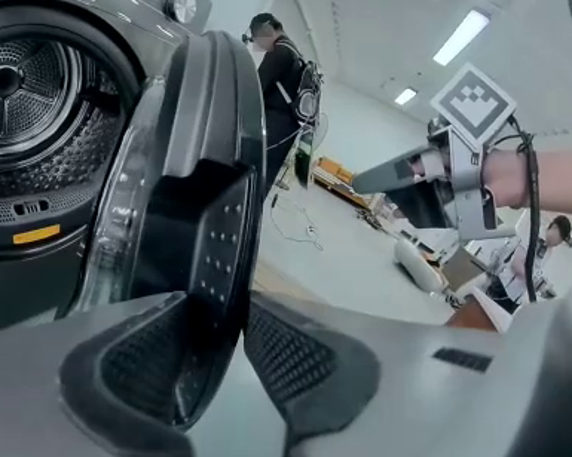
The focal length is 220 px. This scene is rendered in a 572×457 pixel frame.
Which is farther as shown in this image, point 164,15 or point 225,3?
point 225,3

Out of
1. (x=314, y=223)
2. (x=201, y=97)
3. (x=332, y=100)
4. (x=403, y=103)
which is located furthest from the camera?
(x=332, y=100)

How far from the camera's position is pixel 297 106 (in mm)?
1268

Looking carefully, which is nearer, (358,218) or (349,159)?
(358,218)

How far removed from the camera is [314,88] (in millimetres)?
1252

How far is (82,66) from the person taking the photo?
38.8 cm

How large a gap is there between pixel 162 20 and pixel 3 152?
26.77 inches

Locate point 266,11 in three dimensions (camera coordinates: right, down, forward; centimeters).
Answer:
(-2.3, -189.9, 145.7)

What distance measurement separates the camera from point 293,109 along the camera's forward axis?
1.280 meters

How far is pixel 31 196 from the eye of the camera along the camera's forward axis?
0.827 feet

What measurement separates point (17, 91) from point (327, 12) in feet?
12.586

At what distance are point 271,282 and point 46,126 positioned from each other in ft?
4.191

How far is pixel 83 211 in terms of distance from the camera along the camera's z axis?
366 millimetres

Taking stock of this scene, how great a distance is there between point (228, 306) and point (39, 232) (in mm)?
474

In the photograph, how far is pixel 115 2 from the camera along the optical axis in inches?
5.90

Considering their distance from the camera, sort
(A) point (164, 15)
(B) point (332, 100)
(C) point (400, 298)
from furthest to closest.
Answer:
(B) point (332, 100), (C) point (400, 298), (A) point (164, 15)

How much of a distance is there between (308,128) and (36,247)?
1432mm

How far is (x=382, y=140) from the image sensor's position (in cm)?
528.9

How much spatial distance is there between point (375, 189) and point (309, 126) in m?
1.223

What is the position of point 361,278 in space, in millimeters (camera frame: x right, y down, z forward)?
(825, 542, 2551)

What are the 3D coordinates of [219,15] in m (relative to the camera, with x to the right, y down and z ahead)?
(-0.353, -1.456, 1.075)

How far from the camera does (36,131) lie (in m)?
0.384
